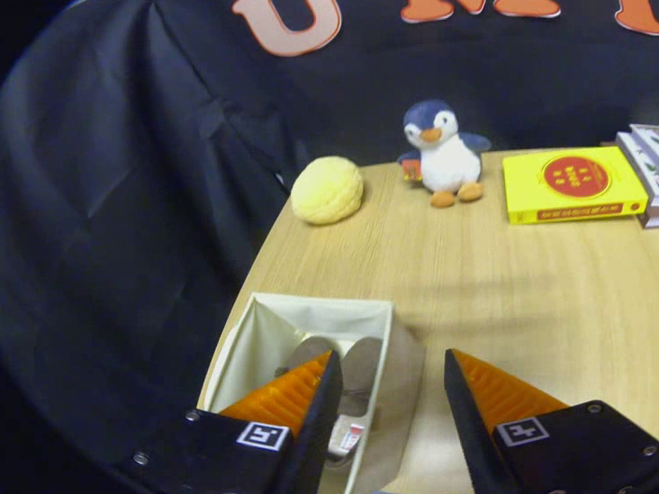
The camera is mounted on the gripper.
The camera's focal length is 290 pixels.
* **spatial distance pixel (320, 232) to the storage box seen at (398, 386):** 0.424 m
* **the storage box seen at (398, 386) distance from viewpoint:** 0.266 m
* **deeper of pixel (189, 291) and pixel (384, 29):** pixel (189, 291)
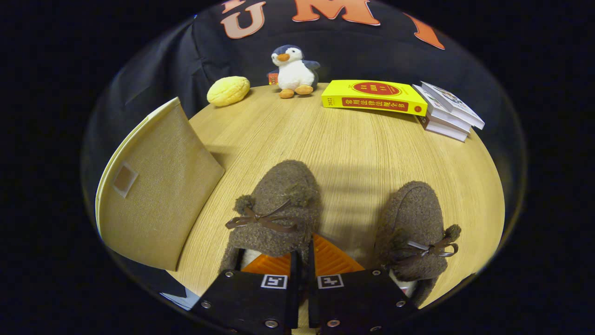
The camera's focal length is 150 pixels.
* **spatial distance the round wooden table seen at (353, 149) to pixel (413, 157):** 0.117 m
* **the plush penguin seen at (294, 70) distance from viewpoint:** 0.355 m
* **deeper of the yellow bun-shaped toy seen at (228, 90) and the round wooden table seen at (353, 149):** the yellow bun-shaped toy
